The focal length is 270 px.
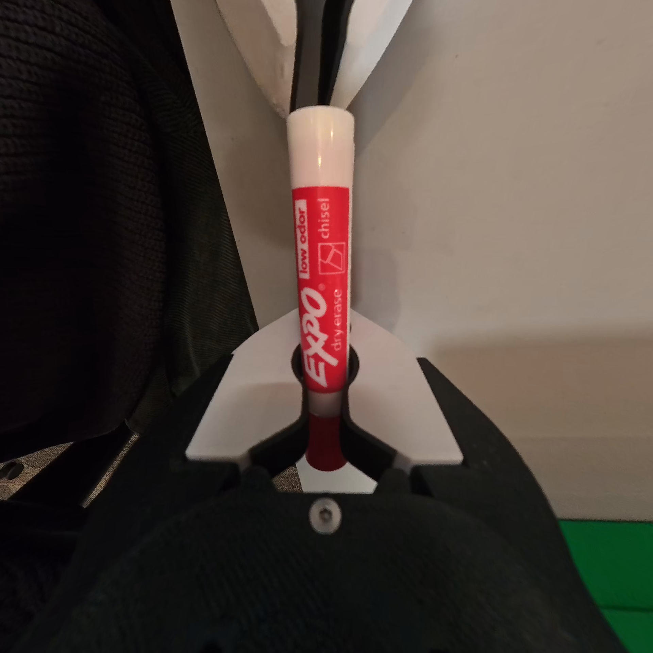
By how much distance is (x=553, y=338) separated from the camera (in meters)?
0.15

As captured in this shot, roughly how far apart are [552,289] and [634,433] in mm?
110

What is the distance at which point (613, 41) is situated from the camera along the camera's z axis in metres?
0.10

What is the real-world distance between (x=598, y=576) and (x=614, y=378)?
0.373 ft

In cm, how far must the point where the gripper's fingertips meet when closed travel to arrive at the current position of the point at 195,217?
12.1

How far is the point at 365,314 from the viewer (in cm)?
15.4

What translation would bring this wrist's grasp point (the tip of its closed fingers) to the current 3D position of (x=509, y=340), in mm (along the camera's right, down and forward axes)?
(101, 15, 5)

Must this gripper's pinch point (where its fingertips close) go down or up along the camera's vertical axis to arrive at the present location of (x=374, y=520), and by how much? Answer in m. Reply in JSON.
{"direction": "down", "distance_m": 0.042}

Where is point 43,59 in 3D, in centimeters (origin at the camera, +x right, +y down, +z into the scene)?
(-11.9, -11.2, 11.5)

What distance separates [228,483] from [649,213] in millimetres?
198

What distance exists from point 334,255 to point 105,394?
0.23 metres

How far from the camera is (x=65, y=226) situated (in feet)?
0.47

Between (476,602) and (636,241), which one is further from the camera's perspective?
(636,241)

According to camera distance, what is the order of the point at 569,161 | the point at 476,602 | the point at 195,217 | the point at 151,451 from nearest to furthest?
the point at 476,602 < the point at 151,451 < the point at 569,161 < the point at 195,217

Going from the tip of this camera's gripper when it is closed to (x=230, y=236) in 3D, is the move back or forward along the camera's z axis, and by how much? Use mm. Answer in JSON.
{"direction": "forward", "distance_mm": 50}

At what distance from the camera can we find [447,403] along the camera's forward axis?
0.08 m

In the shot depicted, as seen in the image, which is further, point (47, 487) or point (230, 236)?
point (47, 487)

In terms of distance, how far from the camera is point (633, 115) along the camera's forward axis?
0.11m

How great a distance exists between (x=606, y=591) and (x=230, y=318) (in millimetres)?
282

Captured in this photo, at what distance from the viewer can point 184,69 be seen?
0.525 ft

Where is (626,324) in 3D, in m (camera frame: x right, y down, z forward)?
(0.155, -0.001, 0.141)

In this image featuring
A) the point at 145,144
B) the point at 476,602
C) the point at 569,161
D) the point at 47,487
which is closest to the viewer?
the point at 476,602

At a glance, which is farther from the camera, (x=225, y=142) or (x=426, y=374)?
(x=225, y=142)

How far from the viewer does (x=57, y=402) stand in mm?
196

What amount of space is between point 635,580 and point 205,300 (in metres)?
0.32

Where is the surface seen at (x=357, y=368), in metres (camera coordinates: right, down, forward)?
(0.011, 0.014, 0.093)

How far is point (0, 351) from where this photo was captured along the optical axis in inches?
5.85
